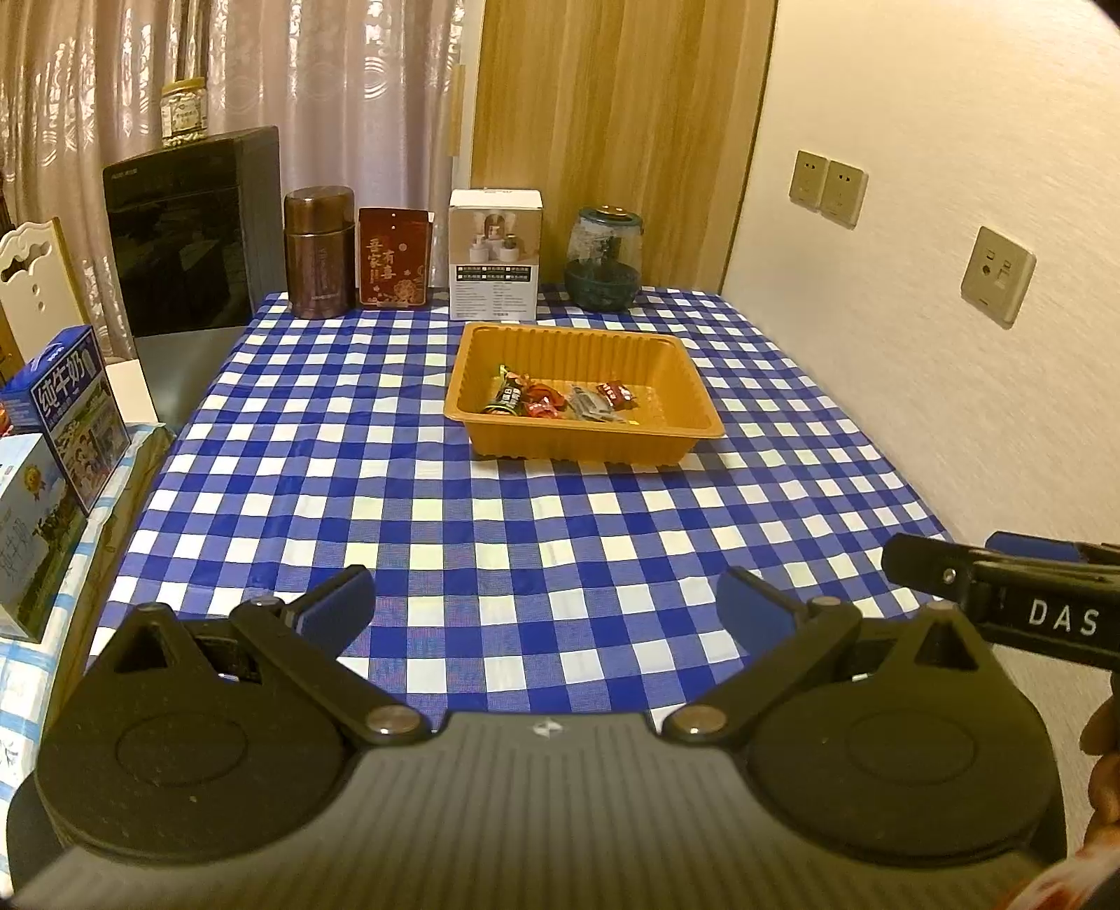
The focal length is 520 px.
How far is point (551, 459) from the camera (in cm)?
53.9
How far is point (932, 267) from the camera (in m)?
0.49
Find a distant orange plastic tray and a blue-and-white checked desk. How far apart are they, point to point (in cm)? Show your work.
Distant orange plastic tray: at (690, 379), depth ≈ 57.6 cm
Blue-and-white checked desk: at (533, 519), depth ≈ 47.1 cm
Gap across the image ≈ 22.6 cm
Depth gap = 57.6 - 47.1 = 10.5 cm
Total distance = √(gap across the image² + depth gap²) = √(22.6² + 10.5²) = 24.9 cm
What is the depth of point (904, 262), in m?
0.53
